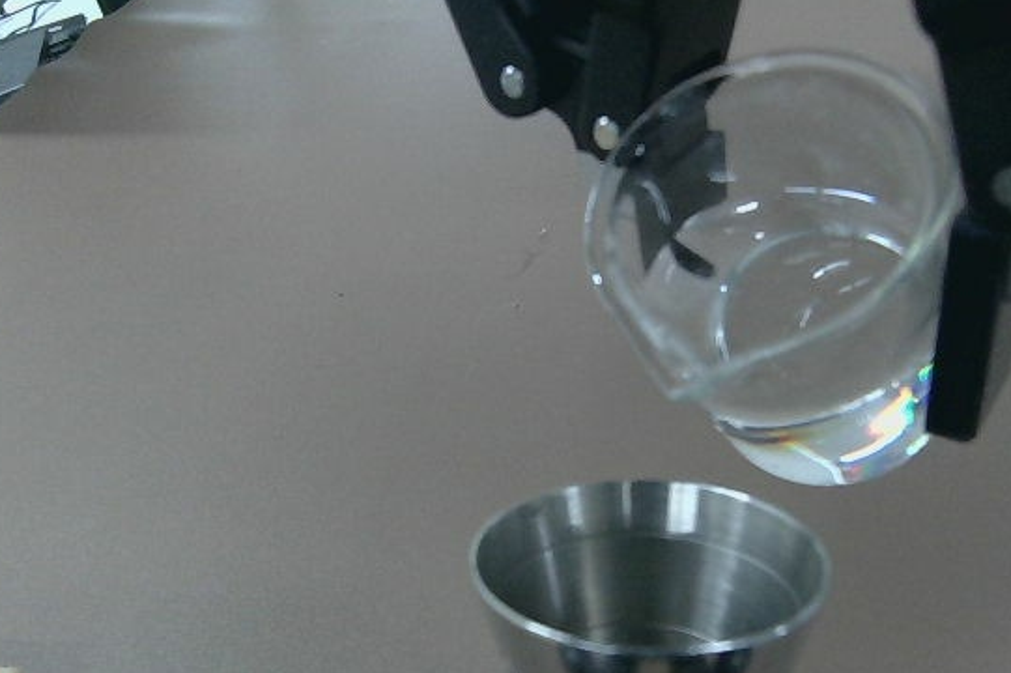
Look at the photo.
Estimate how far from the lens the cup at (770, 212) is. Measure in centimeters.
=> Approximately 13.0 centimeters.
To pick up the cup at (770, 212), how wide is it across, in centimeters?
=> Close to 5.0 centimeters.
